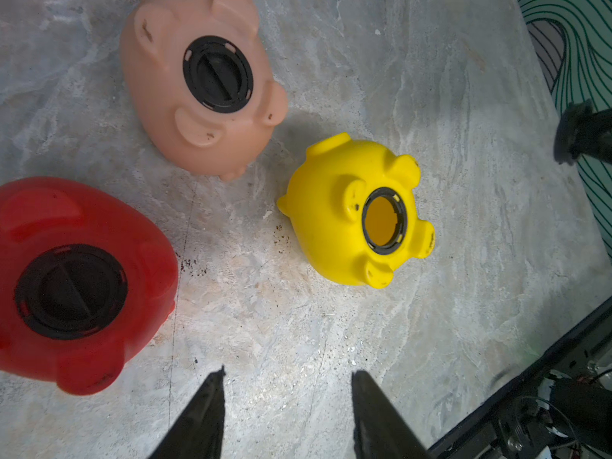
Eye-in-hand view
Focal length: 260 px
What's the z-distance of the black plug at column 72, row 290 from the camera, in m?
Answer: The camera is 0.12m from the black plug at column 72, row 290.
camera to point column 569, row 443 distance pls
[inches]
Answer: The camera is 13in from point column 569, row 443.
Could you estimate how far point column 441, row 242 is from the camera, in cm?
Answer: Around 34cm.
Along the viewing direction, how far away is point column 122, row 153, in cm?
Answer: Its depth is about 22cm.
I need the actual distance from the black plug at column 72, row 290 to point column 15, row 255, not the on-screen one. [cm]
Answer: Looks like 3cm.
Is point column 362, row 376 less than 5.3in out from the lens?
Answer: yes
